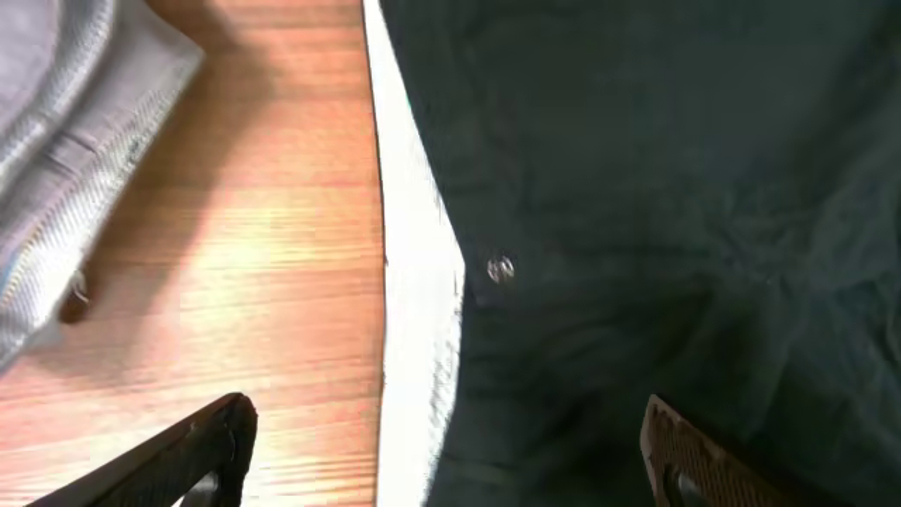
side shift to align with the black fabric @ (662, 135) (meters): right: 0.137
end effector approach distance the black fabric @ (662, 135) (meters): 0.231
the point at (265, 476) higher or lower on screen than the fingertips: lower
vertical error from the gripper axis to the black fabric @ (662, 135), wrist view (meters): up: 0.011
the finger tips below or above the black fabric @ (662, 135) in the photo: below
